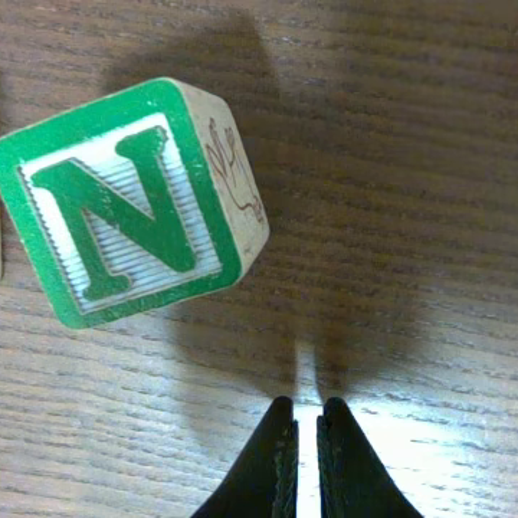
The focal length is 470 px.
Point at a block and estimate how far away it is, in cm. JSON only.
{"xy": [123, 177], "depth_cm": 6.4}
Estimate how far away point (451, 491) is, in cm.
10.7
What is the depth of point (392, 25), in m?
0.09
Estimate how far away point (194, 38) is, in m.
0.09
